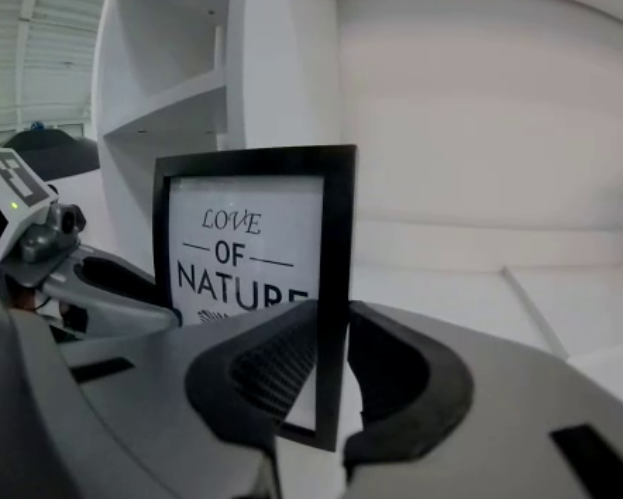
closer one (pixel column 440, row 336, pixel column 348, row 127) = Pixel column 440, row 336.
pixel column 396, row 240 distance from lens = 0.34 m.
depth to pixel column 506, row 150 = 0.22 m.
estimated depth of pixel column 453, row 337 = 0.07 m.
